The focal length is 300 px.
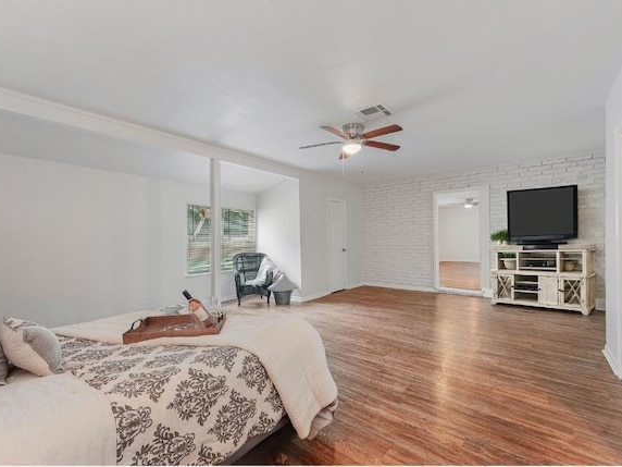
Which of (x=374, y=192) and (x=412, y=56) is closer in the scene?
(x=412, y=56)

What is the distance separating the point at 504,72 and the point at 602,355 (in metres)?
2.80

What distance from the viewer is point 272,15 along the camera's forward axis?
1771 millimetres

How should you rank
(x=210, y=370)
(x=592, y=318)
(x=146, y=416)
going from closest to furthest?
(x=146, y=416) → (x=210, y=370) → (x=592, y=318)

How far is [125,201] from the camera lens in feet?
14.6

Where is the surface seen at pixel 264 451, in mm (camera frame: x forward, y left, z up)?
(1703, 265, -1230)

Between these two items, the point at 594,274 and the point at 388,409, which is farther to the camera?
the point at 594,274

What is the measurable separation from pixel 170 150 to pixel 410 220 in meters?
4.98

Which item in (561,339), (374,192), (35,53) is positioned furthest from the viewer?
(374,192)

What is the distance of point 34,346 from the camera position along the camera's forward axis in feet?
4.27

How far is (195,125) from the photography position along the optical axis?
335 centimetres

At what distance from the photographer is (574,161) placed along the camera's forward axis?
5.08 metres

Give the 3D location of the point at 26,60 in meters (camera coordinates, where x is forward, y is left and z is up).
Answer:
(2.08, 2.03, 1.23)

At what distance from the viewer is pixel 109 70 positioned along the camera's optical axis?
2244mm

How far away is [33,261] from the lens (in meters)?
3.50

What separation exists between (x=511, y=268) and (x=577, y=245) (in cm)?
93

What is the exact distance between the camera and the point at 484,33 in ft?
6.53

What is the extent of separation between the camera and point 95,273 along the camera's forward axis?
406 cm

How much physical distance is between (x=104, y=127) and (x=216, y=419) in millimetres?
3097

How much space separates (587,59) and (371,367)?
2.96 meters

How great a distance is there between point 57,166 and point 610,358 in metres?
6.30

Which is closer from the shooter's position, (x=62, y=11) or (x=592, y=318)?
(x=62, y=11)

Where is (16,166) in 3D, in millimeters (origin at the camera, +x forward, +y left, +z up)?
(3405, 3449, 789)
